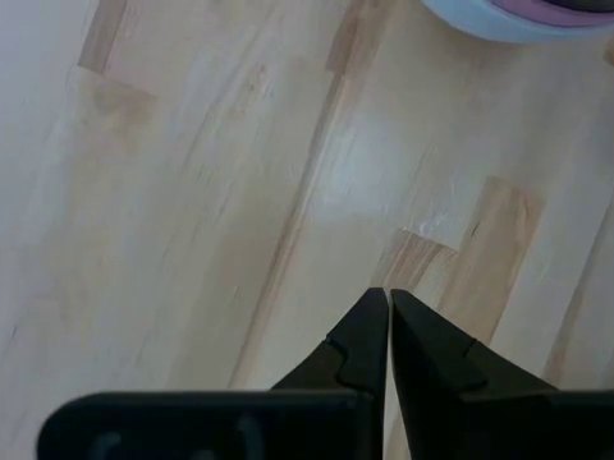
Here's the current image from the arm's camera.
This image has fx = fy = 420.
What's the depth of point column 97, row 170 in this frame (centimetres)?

21.4 centimetres

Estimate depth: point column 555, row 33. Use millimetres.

156 millimetres

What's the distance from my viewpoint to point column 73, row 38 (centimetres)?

20.7 centimetres

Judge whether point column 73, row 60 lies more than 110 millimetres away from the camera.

yep

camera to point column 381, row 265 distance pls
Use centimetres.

23.3 centimetres

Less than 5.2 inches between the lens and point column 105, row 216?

nope

